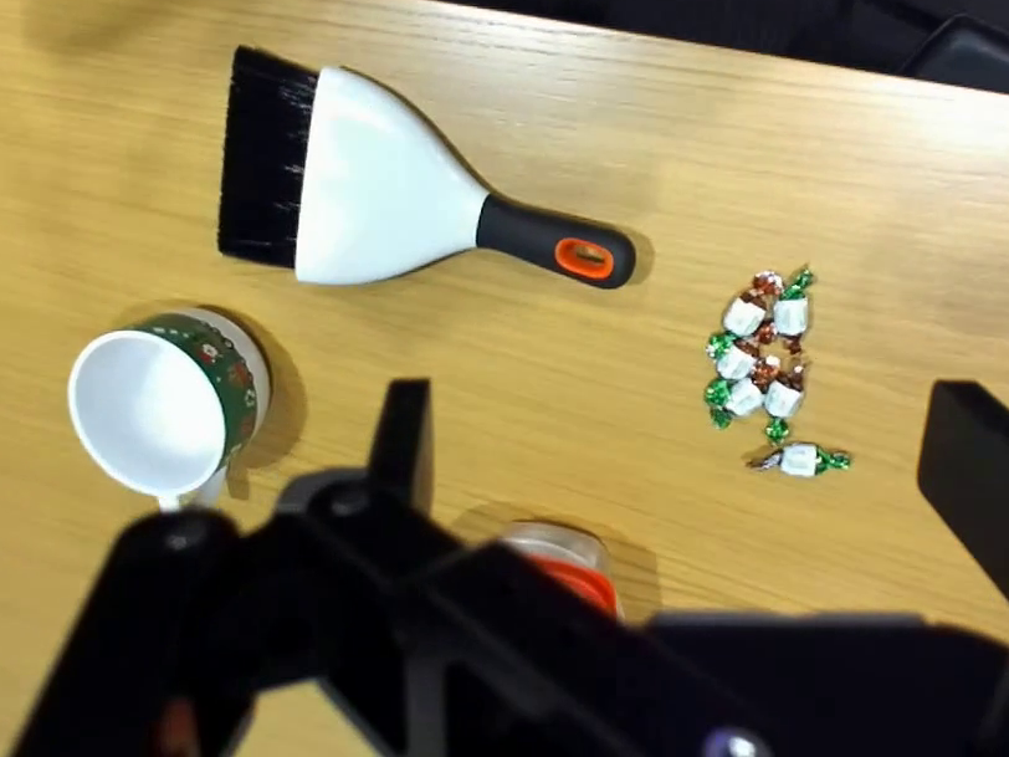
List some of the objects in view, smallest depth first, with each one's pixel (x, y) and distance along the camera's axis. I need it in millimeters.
wrapped candy: [789, 316]; 561 mm
wrapped candy: [747, 312]; 567 mm
wrapped candy: [782, 400]; 578 mm
wrapped candy: [738, 361]; 580 mm
wrapped candy: [744, 398]; 585 mm
wrapped candy: [797, 459]; 586 mm
black and white brush: [329, 177]; 615 mm
white mug: [163, 403]; 687 mm

